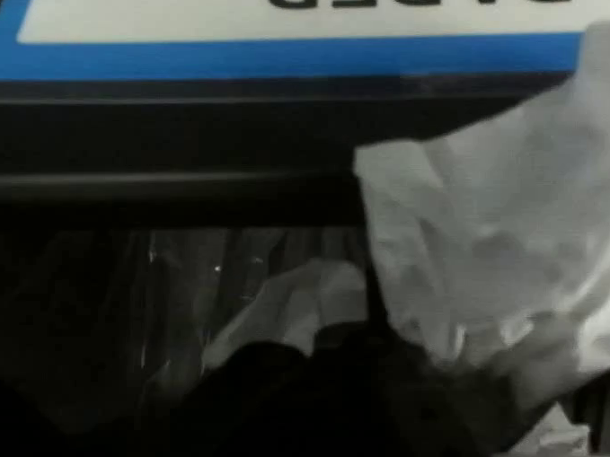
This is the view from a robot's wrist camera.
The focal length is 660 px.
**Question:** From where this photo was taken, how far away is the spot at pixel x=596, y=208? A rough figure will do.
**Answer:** Approx. 4 inches.

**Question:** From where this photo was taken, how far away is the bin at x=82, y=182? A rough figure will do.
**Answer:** Approx. 5 inches.

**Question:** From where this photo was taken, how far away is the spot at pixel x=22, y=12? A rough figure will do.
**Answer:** Approx. 6 inches.

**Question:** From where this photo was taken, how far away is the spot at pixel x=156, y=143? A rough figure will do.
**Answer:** Approx. 5 inches.

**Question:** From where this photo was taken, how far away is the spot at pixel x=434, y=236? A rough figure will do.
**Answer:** Approx. 4 inches.

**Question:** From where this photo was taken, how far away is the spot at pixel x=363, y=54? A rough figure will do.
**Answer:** Approx. 6 inches.

